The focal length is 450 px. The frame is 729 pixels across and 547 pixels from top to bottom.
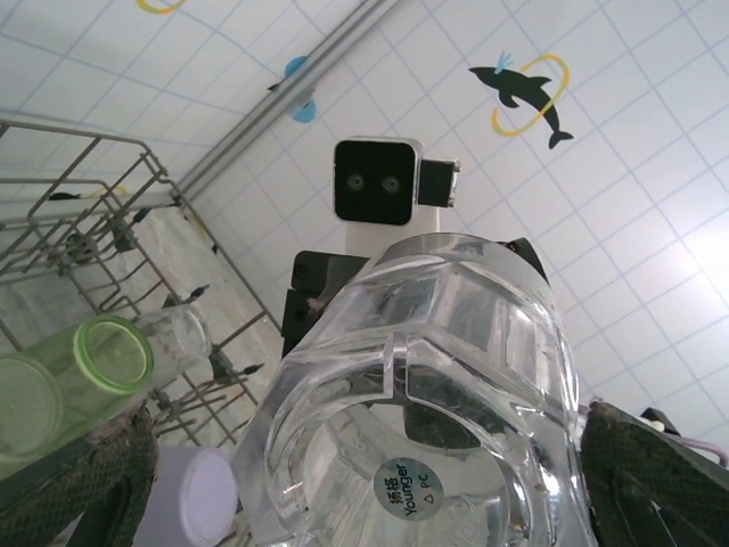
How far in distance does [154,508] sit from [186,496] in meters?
0.02

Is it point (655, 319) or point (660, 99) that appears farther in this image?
point (655, 319)

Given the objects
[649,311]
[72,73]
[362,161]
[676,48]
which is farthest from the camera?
[649,311]

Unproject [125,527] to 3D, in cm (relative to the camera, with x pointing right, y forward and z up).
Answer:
(-4.5, 8.3, -4.7)

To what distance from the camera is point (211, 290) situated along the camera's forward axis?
0.70m

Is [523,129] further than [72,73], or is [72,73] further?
[523,129]

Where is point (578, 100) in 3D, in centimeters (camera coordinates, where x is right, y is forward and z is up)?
(32.8, 67.6, 26.7)

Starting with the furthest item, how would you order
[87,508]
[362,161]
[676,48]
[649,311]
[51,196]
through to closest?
[649,311] > [676,48] > [51,196] > [362,161] > [87,508]

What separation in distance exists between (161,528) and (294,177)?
24.67 inches

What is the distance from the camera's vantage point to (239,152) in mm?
781

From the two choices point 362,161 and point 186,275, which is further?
point 186,275

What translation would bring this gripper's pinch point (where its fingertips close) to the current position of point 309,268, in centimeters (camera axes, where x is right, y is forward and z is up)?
(-2.9, 13.2, 3.7)

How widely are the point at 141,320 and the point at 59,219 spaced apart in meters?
0.24

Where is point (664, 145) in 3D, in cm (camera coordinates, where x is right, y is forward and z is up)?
(45.5, 66.7, 19.7)

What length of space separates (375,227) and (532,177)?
573 millimetres

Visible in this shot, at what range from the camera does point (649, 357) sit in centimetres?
73.7

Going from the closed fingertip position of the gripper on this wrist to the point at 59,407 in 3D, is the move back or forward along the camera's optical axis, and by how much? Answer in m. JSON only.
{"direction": "forward", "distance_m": 0.160}

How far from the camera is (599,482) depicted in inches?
3.42

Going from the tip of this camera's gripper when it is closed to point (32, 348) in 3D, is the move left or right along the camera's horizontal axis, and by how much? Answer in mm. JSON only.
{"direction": "left", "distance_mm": 227}

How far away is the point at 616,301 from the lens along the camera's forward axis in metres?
0.73

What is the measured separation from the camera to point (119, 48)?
43.4 cm

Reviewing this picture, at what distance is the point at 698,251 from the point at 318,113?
0.65 metres

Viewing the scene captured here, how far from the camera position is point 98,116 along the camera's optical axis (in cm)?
50.0

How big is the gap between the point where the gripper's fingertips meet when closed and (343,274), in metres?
0.12

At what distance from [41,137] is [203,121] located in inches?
9.57

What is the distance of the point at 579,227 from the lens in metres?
0.72

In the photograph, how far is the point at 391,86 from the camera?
0.72 metres
